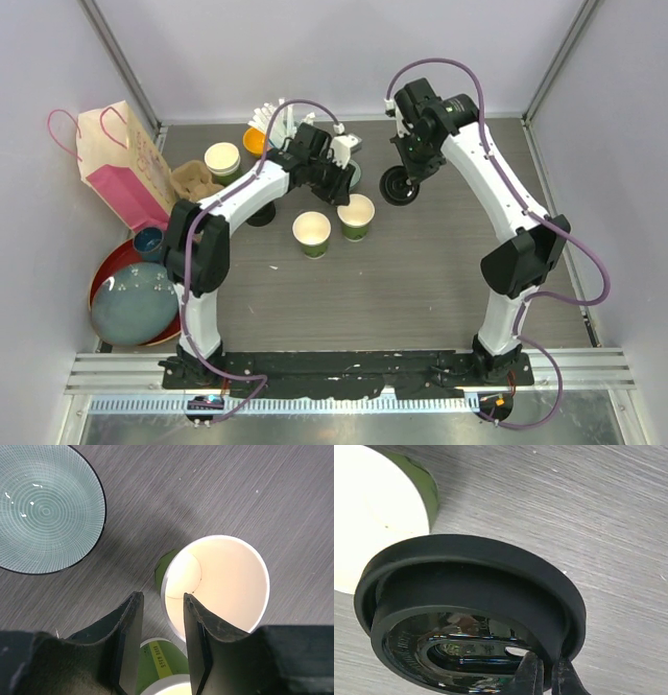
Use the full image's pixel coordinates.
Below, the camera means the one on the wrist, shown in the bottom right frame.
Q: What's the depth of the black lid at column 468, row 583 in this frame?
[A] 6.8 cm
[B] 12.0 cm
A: [B] 12.0 cm
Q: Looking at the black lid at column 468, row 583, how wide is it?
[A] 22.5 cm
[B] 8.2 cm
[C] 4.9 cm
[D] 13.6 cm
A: [B] 8.2 cm
